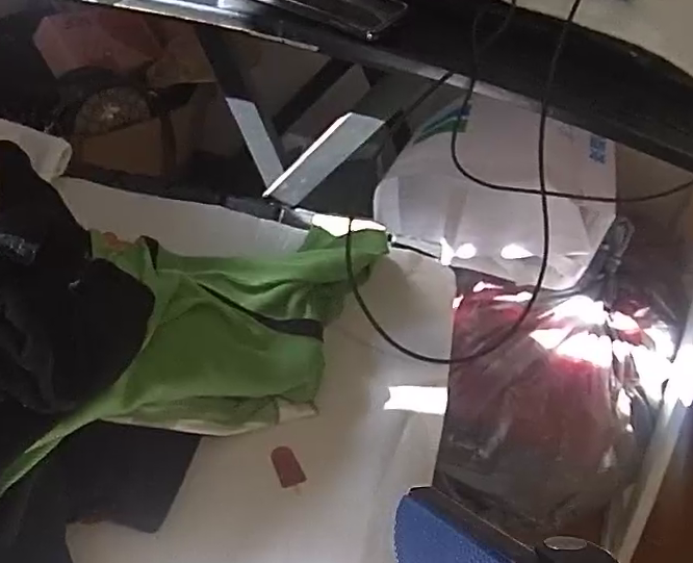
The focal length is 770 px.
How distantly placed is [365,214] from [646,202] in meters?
0.446

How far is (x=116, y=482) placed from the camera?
1.765 feet

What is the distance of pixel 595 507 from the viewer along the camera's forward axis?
111.0 cm

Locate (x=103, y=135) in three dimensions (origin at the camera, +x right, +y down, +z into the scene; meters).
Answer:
(-0.341, -0.211, 1.078)

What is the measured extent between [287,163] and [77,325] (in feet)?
1.356

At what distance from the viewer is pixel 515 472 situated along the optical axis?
103.8cm

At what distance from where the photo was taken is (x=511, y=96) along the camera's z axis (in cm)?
63.3

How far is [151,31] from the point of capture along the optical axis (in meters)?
1.184

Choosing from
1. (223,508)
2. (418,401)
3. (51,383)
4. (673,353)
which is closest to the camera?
(51,383)

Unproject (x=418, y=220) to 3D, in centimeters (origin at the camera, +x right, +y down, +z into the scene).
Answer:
(9.6, -7.9, 102.6)

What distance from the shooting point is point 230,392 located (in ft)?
1.967

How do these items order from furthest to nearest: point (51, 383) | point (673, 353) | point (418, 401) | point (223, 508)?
point (673, 353), point (418, 401), point (223, 508), point (51, 383)

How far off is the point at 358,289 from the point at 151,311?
0.734ft

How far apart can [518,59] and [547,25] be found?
5.3 cm

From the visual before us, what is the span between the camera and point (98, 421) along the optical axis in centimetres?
54.8

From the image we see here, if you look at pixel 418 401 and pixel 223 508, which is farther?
pixel 418 401

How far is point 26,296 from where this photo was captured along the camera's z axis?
486mm

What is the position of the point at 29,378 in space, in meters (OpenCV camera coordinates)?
(-0.201, 0.062, 0.473)

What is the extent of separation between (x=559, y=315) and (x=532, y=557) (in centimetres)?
102.5

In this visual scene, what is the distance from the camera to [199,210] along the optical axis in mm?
790

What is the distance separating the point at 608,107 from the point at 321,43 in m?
0.252

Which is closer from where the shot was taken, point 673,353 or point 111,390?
point 111,390
